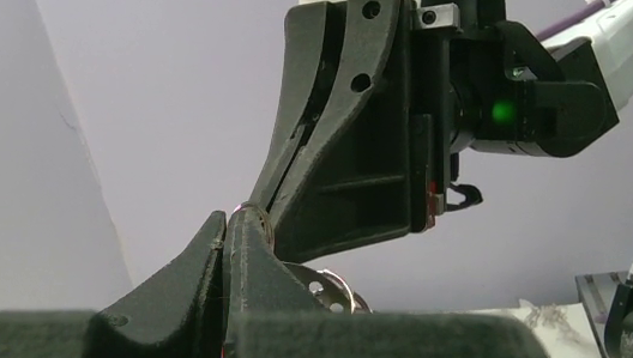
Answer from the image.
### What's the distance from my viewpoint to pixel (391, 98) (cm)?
21.2 cm.

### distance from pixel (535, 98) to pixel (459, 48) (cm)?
5.1 cm.

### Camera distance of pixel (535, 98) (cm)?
30.2 cm.

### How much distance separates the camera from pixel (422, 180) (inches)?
8.6 in.

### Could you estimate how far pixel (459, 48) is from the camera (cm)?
29.2 cm.

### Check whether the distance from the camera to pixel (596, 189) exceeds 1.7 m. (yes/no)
No.

